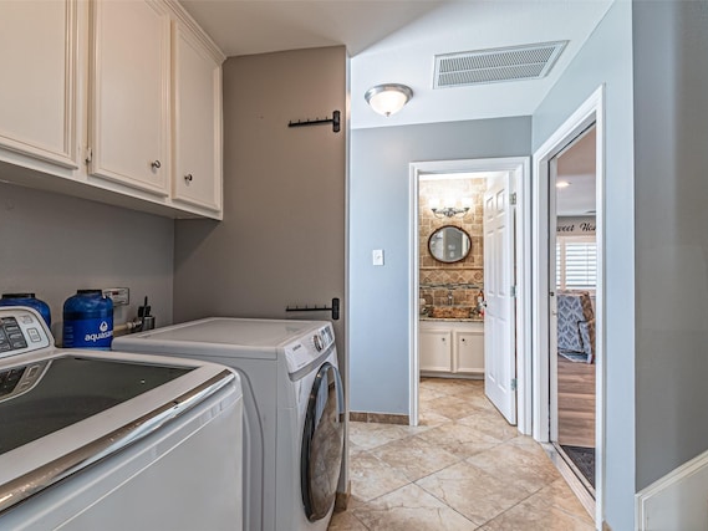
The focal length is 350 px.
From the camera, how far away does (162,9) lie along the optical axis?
4.66 feet

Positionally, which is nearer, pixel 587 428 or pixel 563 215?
pixel 587 428

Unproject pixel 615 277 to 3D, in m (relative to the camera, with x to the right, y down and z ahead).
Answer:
(1.11, 0.05, 1.53)

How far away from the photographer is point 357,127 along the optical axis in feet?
9.32

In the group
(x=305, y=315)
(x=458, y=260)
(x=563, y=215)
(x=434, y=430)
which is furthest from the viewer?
(x=563, y=215)

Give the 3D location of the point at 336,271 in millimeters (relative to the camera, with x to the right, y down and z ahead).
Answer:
(-92, 33, 1810)

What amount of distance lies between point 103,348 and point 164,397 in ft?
2.78

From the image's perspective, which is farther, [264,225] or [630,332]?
[264,225]

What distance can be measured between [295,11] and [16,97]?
1.16m

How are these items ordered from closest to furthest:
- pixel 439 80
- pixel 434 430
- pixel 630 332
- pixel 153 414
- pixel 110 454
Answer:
pixel 110 454 < pixel 153 414 < pixel 630 332 < pixel 439 80 < pixel 434 430

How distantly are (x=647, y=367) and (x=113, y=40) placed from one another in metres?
2.29

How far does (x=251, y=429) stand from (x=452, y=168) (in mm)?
2346

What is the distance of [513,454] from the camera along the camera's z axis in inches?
91.4

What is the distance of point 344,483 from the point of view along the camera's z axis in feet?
5.82

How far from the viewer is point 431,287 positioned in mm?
4438

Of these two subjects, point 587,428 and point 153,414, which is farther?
point 587,428

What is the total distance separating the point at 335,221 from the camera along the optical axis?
71.4 inches

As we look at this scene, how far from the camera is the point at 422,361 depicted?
390 cm

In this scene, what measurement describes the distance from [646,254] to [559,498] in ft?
4.51

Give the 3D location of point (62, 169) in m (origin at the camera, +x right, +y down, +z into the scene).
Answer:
(-0.89, -0.29, 1.04)

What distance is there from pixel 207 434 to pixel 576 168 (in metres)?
4.45

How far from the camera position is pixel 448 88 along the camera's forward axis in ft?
7.46

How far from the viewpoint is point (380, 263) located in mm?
2801
